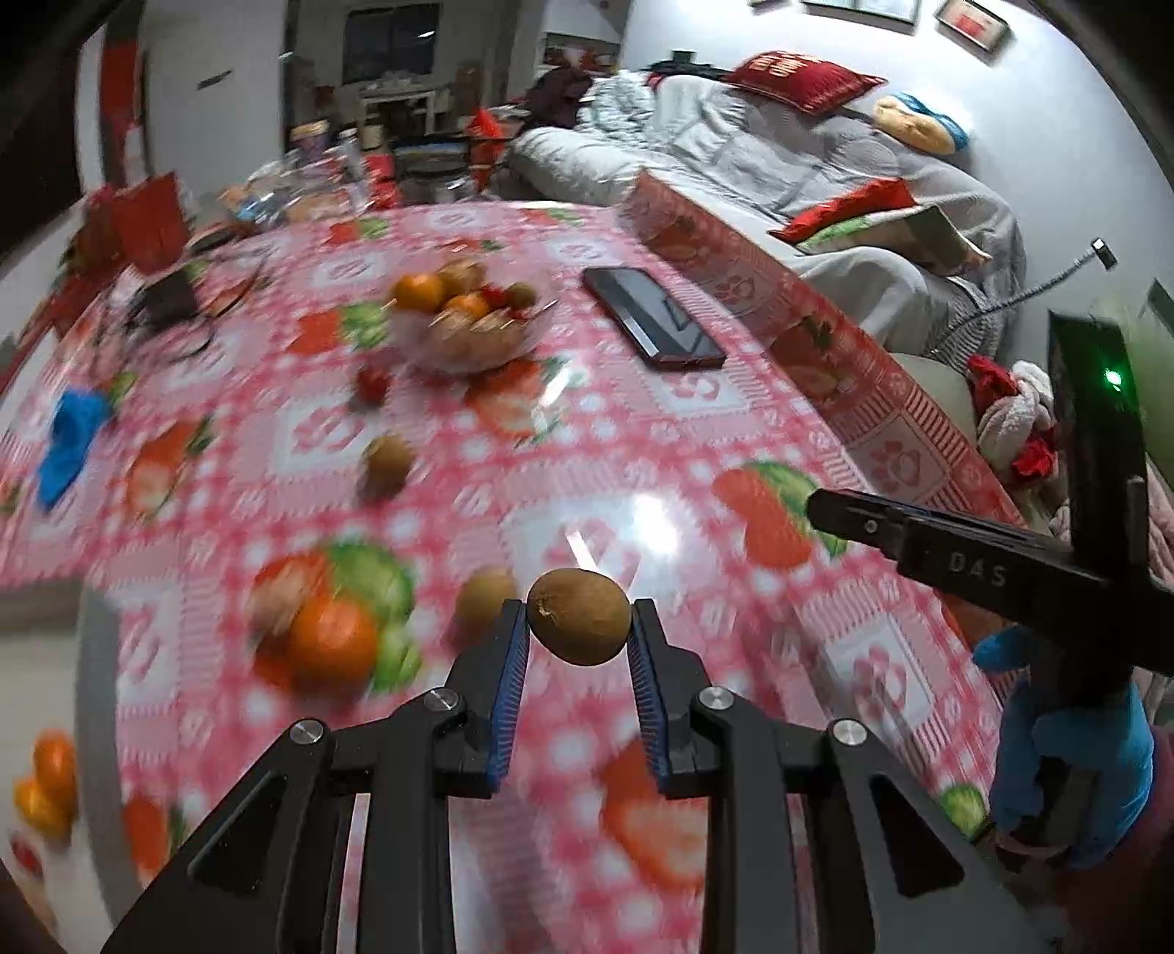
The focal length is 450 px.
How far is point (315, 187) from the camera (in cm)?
61.8
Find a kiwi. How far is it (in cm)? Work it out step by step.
Position in the image: (577, 610)
Opposite edges: (563, 660), (592, 572)
Size in the image = √((592 − 563)² + (660 − 572)²) = 93 px
Physical size ≈ 2.3 cm
Depth = focal length × physical size ÷ size in the image = 450 × 2.3 ÷ 93 = 11.1 cm
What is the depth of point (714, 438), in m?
0.28
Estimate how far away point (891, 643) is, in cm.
20.2
